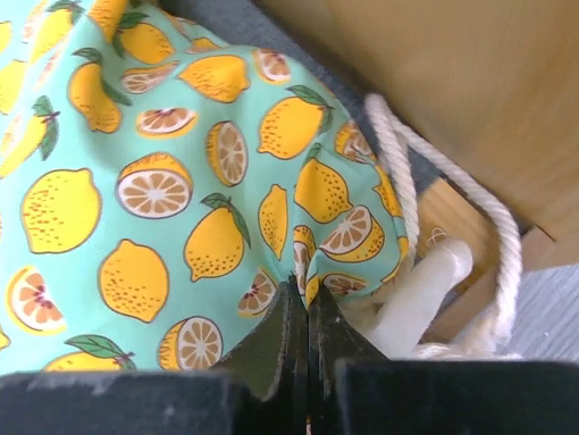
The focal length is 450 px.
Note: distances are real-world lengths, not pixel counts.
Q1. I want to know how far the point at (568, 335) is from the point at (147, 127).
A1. The actual distance between the point at (568, 335) and the point at (147, 127) is close to 23.2 centimeters.

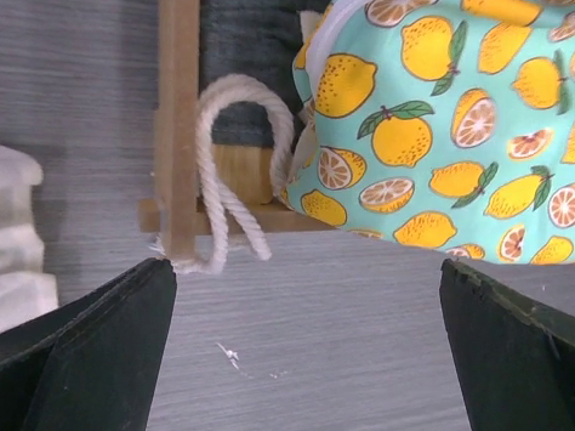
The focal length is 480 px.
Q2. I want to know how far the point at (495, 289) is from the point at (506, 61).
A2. The actual distance between the point at (495, 289) and the point at (506, 61) is close to 9.7 centimeters.

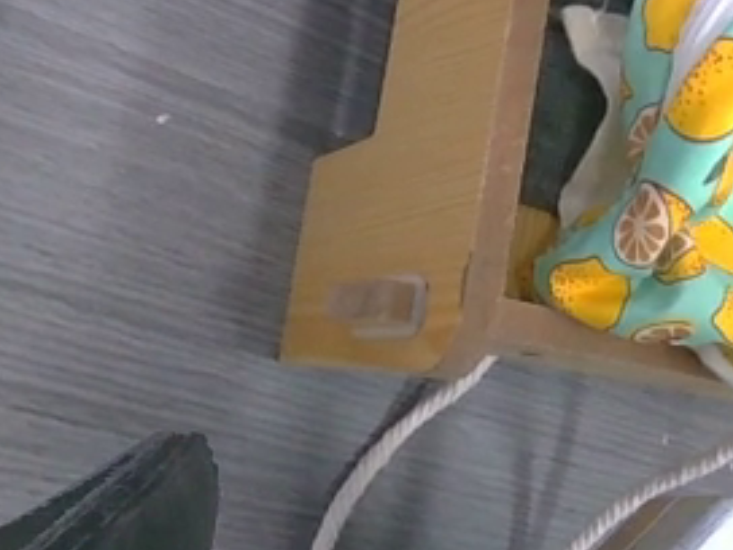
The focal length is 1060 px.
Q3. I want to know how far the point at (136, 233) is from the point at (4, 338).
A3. The actual distance between the point at (136, 233) and the point at (4, 338) is close to 4.4 centimeters.

